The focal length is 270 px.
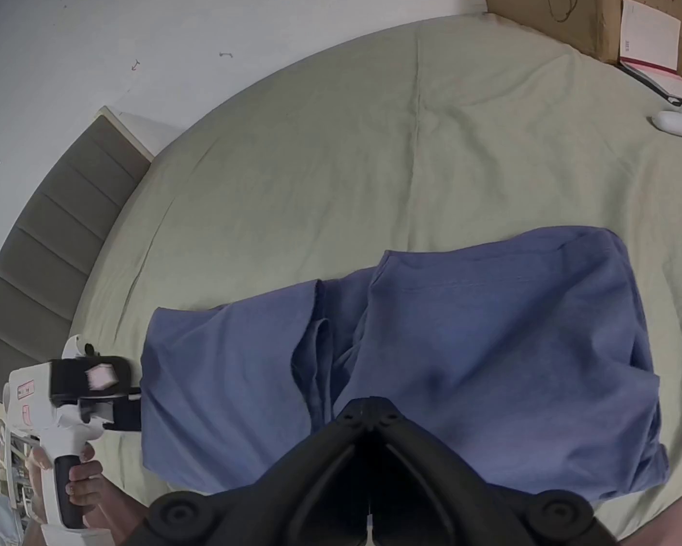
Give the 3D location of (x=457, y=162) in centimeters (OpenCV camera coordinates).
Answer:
(10.9, -10.6, 23.3)

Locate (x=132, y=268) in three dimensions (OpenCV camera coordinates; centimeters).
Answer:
(-41.2, -1.5, 44.5)

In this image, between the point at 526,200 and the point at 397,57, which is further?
the point at 397,57

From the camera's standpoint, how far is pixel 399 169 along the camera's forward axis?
0.259m

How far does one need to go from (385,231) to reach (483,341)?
0.400ft

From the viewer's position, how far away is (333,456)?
0.067m

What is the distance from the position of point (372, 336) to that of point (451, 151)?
0.204m

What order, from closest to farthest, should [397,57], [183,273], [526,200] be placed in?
[526,200], [183,273], [397,57]

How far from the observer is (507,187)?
19.8cm

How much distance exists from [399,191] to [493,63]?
0.343 metres

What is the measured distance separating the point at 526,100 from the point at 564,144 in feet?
0.322

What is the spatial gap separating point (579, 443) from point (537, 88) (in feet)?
1.320

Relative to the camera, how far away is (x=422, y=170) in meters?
0.245

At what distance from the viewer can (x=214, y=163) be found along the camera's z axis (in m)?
0.497

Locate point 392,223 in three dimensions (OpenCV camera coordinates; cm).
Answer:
(4.3, -4.2, 22.6)

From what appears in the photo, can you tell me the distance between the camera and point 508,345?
0.436ft

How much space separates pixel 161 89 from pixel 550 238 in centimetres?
131.4

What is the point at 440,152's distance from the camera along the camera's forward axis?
24.9 centimetres

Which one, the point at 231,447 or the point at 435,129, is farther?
the point at 435,129

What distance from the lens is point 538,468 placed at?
96 millimetres

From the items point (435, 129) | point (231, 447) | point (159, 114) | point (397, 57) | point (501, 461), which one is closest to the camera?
point (501, 461)

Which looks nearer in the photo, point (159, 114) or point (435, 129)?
point (435, 129)

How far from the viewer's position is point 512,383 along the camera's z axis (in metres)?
0.119
